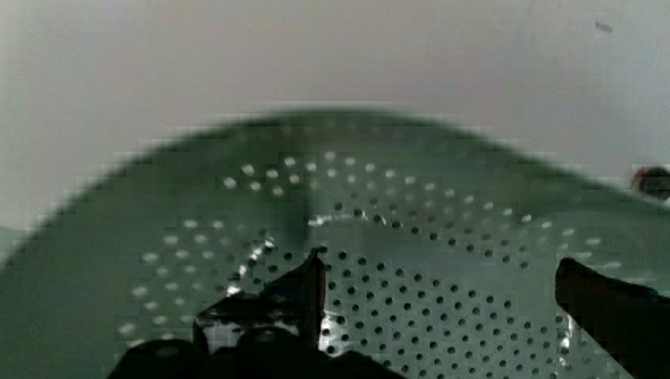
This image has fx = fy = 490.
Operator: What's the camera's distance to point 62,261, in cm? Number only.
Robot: 18.8
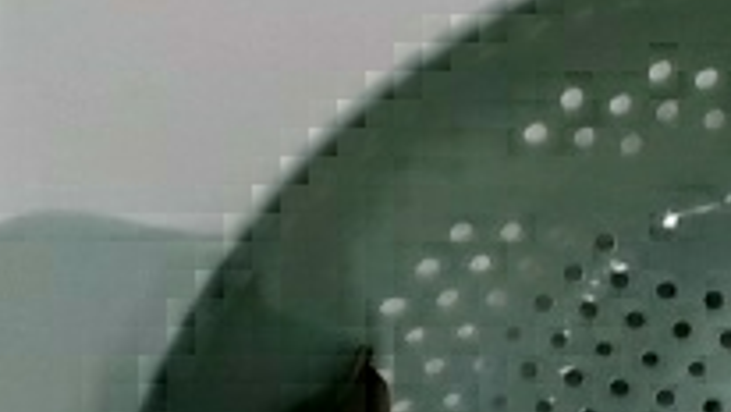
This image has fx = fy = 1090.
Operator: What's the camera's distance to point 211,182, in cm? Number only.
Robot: 16.6
